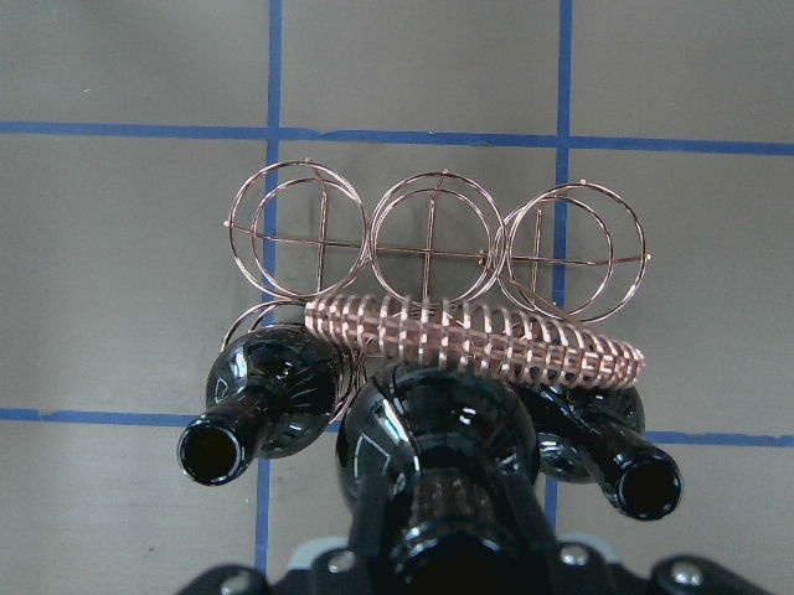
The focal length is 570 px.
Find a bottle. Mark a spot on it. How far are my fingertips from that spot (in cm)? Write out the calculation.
Where the fingertips would meet: at (443, 509), depth ≈ 16.0 cm
Bottle: at (271, 383), depth ≈ 28.4 cm
Forward = object depth − fingertip depth = 28.4 − 16.0 = 12.4 cm
Right of the fingertips ≈ -7.7 cm
Down from the fingertips ≈ -1.5 cm
Total distance = √(forward² + right² + down²) = √(12.4² + (-7.7)² + (-1.5)²) = 14.7 cm
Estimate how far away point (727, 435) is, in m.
0.472
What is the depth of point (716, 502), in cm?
47.4
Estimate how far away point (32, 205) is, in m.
0.474
